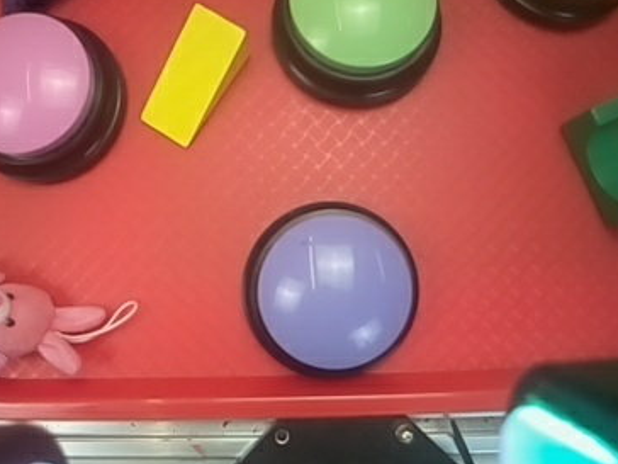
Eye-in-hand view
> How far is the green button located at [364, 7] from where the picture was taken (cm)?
25.9 cm from the camera.
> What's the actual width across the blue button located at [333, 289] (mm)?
About 81 mm across.
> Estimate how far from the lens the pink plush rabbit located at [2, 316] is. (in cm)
25.2 cm.
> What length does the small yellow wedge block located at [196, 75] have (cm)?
It's 6.5 cm long.
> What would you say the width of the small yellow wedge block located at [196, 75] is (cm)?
It's about 3.1 cm across.
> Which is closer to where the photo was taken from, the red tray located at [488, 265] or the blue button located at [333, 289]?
The blue button, it seems.
